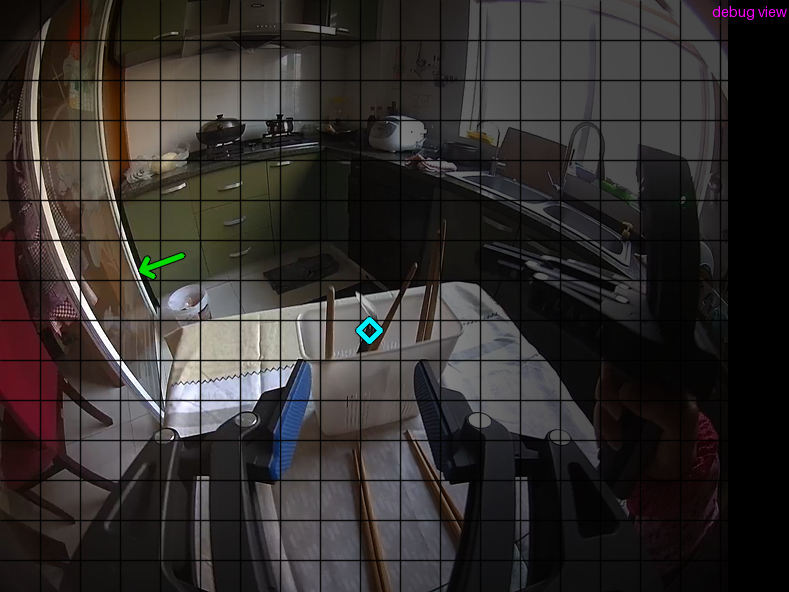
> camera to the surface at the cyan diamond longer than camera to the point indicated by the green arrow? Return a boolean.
False
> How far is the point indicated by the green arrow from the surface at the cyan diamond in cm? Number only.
165.4
